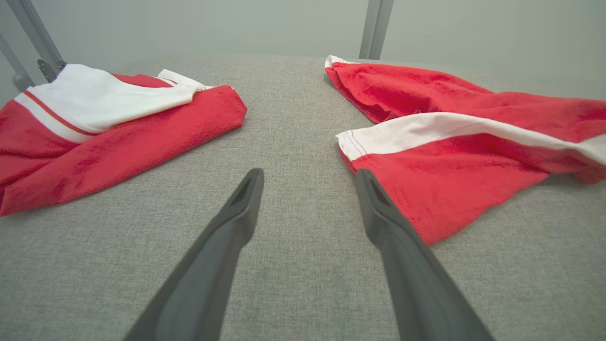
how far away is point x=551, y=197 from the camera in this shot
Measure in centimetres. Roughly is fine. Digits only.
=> 19
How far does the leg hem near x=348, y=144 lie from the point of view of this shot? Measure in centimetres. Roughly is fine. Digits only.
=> 20
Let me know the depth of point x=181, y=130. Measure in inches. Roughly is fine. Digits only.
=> 8
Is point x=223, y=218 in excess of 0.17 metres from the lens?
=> nope
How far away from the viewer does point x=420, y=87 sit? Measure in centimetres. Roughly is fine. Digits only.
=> 26
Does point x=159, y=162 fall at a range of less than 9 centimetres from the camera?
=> nope
